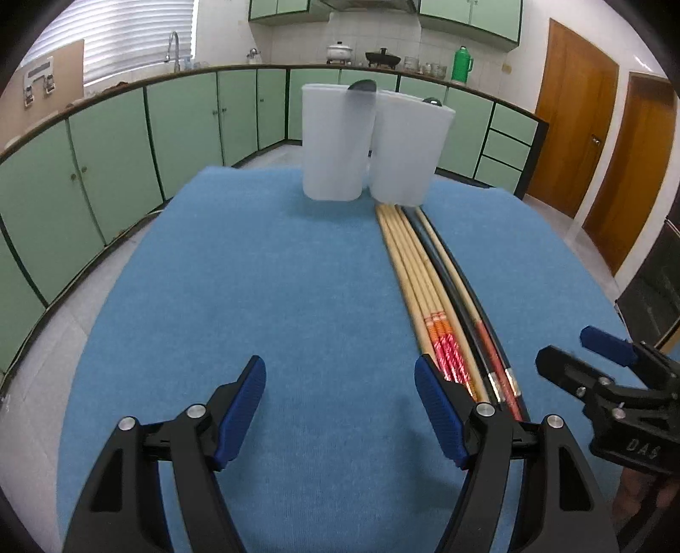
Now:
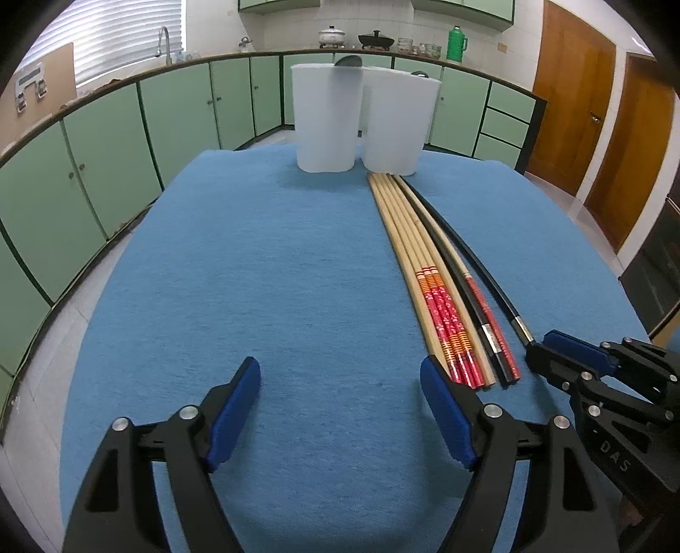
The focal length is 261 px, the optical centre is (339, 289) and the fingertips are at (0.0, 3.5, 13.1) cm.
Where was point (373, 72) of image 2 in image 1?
[387, 98]
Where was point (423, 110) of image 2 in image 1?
[435, 141]
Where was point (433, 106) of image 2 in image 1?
[445, 137]
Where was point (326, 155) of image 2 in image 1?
[333, 182]
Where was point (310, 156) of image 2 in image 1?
[316, 182]
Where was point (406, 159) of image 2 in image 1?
[415, 190]
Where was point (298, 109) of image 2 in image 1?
[308, 134]
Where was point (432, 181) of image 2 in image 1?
[439, 212]
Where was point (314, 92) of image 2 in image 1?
[326, 116]
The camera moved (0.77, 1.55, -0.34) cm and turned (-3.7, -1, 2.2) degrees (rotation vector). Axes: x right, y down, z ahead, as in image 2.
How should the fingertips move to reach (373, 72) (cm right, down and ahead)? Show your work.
Same point in image 1: (387, 98)
Lens distortion: noticeable, but triangulation still works here
Corrected for the turn = (387, 98) rotated by (3.7, 1, -2.2) degrees = (386, 68)
Parallax in x = 386 - 373 = 13 px
Pixels from centre = 386 - 339 = 47 px
Depth = (focal length * move right - pixels from centre * move ahead) / parallax = (261 * 0.77 - 47 * (-0.34)) / 13 = (200.97 - (-15.98)) / 13 = 216.95 / 13 = 16.7 cm
Right of the camera: about 3.0 cm
Down from the camera: about -18.9 cm
Offset = (right, down, depth) - fingertips = (3.0, -18.9, 16.7) - (0.0, 3.5, 13.1) = (3.0, -22.4, 3.6) cm
Between the fingers? no
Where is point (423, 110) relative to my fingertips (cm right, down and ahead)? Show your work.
Same point in image 1: (435, 141)
Lens distortion: too large to triangulate
Estimated depth: about 20.8 cm
Right of the camera: about 8.5 cm
Down from the camera: about -18.1 cm
Offset = (right, down, depth) - fingertips = (8.5, -18.1, 20.8) - (0.0, 3.5, 13.1) = (8.5, -21.6, 7.7) cm
Between the fingers? no
